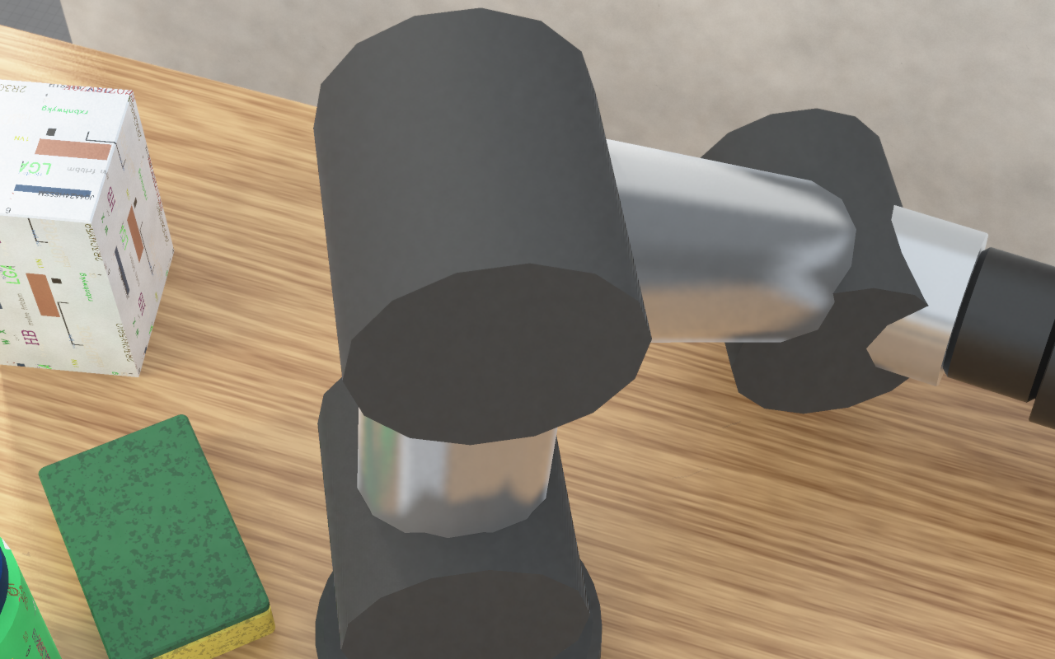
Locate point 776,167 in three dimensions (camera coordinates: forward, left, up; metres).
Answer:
(0.846, -0.108, 0.070)

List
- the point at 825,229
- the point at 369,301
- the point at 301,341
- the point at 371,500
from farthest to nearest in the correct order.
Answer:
the point at 301,341 → the point at 825,229 → the point at 371,500 → the point at 369,301

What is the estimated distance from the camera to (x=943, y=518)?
88.9 cm

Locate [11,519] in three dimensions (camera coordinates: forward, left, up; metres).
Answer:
(0.894, 0.237, -0.087)

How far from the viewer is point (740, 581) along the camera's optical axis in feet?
2.86

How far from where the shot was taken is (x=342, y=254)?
0.58 meters

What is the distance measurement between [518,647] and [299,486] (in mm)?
199

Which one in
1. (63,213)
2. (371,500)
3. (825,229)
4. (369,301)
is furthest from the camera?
(63,213)

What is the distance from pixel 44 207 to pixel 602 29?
19.98 inches

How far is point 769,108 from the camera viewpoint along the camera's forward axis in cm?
126.5

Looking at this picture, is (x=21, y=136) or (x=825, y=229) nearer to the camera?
(x=825, y=229)

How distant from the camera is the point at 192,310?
96.2cm

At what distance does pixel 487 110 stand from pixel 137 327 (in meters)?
0.40

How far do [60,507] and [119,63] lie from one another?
29.5 cm

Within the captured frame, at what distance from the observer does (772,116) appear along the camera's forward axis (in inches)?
33.87

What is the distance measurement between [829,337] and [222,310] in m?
0.31

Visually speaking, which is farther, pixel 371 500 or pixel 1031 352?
pixel 1031 352

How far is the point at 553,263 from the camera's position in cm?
54.8

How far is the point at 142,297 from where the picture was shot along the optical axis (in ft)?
3.06

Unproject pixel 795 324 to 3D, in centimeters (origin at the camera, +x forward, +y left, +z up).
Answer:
(79.6, -11.0, 0.2)

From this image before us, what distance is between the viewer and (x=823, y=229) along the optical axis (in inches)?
31.00

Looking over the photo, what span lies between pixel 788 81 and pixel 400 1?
0.871 ft

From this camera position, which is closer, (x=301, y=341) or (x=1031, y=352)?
(x=1031, y=352)
